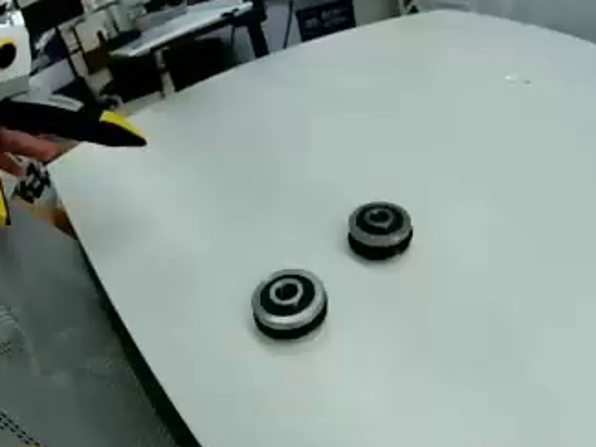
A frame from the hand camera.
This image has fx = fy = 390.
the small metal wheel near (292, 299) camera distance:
8 in
